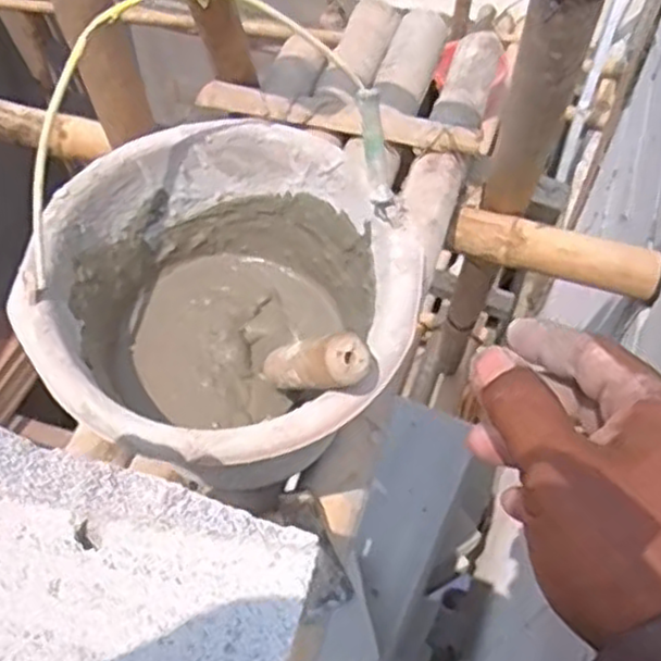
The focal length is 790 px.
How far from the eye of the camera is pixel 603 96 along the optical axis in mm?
2373

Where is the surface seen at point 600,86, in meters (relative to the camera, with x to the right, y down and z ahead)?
(0.811, -0.734, 2.376)

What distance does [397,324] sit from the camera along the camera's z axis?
51.6cm

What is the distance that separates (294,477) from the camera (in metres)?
0.681

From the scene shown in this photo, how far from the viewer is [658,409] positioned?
26.1cm

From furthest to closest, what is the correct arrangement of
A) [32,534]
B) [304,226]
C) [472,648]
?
[472,648] → [304,226] → [32,534]

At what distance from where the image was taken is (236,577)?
0.631ft

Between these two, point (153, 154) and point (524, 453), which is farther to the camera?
point (153, 154)

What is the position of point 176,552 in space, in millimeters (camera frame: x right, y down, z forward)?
(-38, 54, 192)

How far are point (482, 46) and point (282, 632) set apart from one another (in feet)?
2.991

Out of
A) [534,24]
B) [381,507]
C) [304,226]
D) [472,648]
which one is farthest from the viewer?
[472,648]

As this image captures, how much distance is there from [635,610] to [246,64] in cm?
81.0

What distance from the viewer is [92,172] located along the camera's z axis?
60.2 centimetres

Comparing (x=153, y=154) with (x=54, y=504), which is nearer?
(x=54, y=504)

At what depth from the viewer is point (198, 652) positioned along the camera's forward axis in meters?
0.178

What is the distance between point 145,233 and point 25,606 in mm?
507

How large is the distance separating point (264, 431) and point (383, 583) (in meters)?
0.995

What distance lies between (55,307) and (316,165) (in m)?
0.228

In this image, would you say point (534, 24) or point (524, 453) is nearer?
point (524, 453)

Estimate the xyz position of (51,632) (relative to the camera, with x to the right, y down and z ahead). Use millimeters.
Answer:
(-62, 67, 174)

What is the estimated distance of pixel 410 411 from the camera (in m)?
1.547

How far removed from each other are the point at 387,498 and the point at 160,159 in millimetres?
999

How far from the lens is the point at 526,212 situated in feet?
3.073
